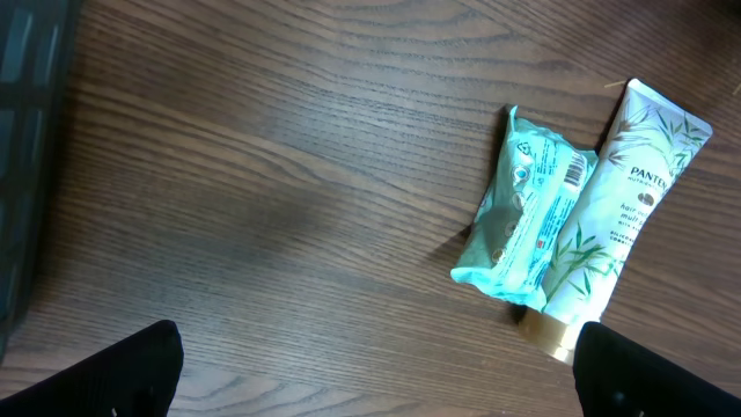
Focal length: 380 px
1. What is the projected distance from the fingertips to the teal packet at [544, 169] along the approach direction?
16.2 centimetres along the approach axis.
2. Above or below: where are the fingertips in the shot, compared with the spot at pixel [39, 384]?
The fingertips appear above the spot at pixel [39, 384] in the shot.
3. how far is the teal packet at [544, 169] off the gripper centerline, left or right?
From here, 11.3 centimetres right.
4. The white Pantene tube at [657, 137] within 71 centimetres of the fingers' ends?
Yep
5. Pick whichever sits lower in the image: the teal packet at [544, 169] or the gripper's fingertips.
The gripper's fingertips are lower in the image.
